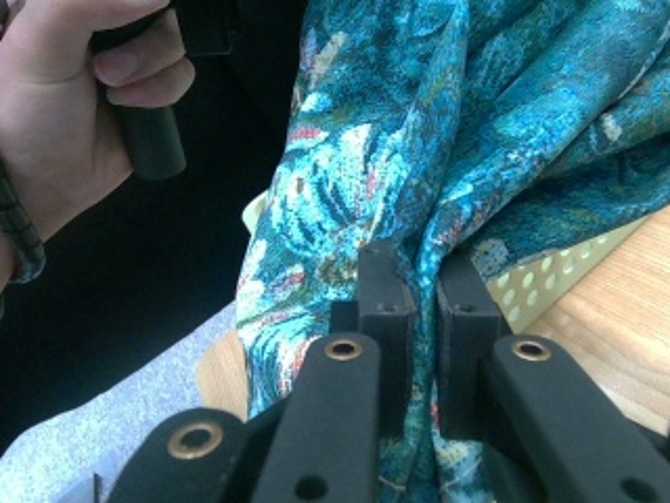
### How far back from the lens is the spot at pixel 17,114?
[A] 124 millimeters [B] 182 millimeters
B

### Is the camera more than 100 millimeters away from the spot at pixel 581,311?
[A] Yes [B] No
A

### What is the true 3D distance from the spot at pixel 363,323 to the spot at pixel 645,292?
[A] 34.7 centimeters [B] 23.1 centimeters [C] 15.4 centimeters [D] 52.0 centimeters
B

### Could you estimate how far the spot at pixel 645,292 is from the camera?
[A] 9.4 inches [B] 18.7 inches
A

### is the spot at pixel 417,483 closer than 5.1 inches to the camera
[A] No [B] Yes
B

